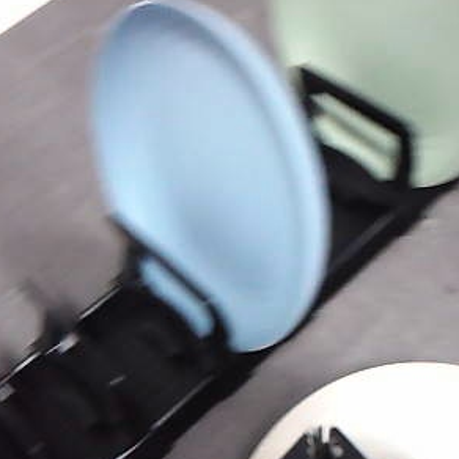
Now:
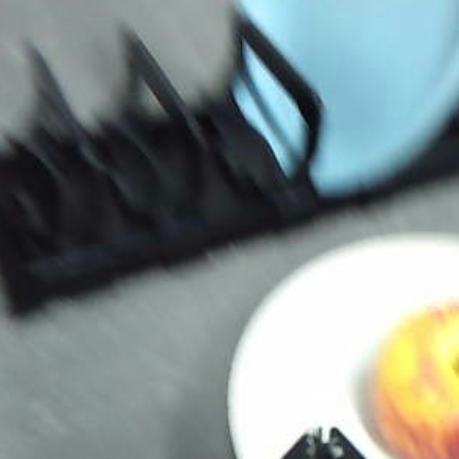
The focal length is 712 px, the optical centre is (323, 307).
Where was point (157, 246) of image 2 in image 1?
out of view
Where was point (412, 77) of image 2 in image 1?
[282, 247]
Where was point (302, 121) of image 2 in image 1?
[207, 314]
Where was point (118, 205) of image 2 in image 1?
[84, 434]
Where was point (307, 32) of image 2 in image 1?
[181, 201]
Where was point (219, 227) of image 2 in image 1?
[173, 423]
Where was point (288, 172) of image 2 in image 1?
[213, 344]
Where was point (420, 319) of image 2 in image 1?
out of view
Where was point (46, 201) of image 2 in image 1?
out of view
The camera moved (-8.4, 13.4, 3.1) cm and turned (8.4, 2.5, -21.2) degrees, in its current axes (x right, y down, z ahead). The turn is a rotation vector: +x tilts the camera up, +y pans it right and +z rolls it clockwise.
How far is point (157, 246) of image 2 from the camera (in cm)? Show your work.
Match in image 1: out of view, so can't triangulate
Estimated depth ≈ 37.4 cm
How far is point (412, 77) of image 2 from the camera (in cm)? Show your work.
Match in image 1: (282, 247)
Lens distortion: small
With the camera's turn undone = (282, 247) rotated by (-8.4, -2.5, 21.2) degrees = (257, 333)
Disparity in y = 333 - 77 = 256 px
Pixels from centre = 333 - 307 = 26 px
Depth = (focal length · move down - pixels from centre · move ahead) / disparity = (712 · 13.4 - 26 · 3.1) / 256 = (9540.8 - 80.6) / 256 = 9460.2 / 256 = 37.0 cm
